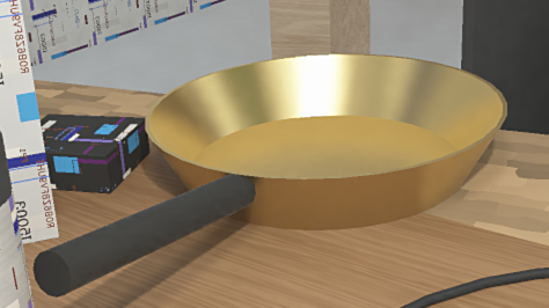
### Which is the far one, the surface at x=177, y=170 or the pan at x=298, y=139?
That's the pan at x=298, y=139.

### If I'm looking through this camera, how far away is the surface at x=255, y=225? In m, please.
0.60m.

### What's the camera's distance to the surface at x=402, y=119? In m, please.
Roughly 0.74m from the viewpoint.

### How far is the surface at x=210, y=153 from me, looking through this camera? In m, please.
It's 0.70m away.

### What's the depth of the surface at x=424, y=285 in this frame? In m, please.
It's roughly 0.52m from the lens.

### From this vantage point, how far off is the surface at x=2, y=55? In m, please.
It's 0.55m away.

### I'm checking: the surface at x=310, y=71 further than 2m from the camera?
no

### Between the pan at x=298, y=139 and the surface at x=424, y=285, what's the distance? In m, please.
About 0.22m, straight-line.

